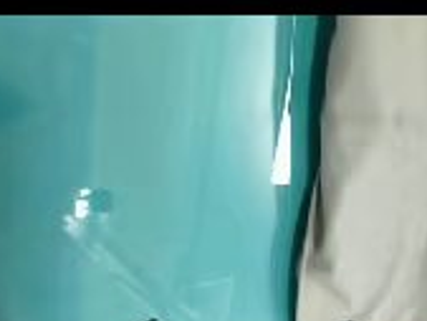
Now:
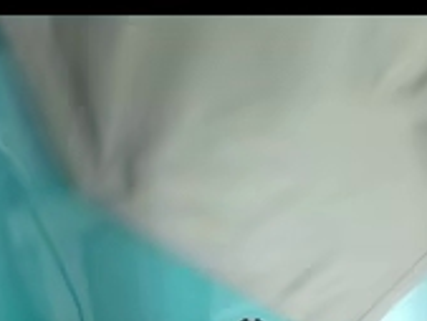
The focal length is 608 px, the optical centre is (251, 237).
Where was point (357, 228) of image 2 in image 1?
[390, 308]
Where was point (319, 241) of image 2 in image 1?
[365, 318]
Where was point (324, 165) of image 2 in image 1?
[378, 251]
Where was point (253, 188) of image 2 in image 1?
[332, 268]
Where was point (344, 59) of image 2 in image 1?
[402, 166]
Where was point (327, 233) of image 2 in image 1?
[371, 311]
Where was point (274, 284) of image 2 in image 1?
out of view
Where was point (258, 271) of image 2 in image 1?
out of view
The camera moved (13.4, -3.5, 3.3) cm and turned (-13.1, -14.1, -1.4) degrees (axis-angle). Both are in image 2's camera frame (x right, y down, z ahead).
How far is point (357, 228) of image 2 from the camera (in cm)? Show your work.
Match in image 1: (390, 308)
Lens distortion: small
With the camera's turn undone = (390, 308) rotated by (13.1, 14.1, 1.4) degrees = (561, 173)
Parallax in x = 561 - 357 = 204 px
Pixels from centre = 561 - 251 = 310 px
Depth = (focal length * move right - pixels from centre * move ahead) / parallax = (608 * 13.4 - 310 * 3.3) / 204 = (8147.2 - 1023) / 204 = 7124.2 / 204 = 34.9 cm
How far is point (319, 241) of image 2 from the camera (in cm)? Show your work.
Match in image 1: (365, 318)
Lens distortion: small
With the camera's turn undone = (365, 318) rotated by (13.1, 14.1, 1.4) degrees = (530, 183)
Parallax in x = 530 - 319 = 211 px
Pixels from centre = 530 - 251 = 279 px
Depth = (focal length * move right - pixels from centre * move ahead) / parallax = (608 * 13.4 - 279 * 3.3) / 211 = (8147.2 - 920.7) / 211 = 7226.5 / 211 = 34.2 cm
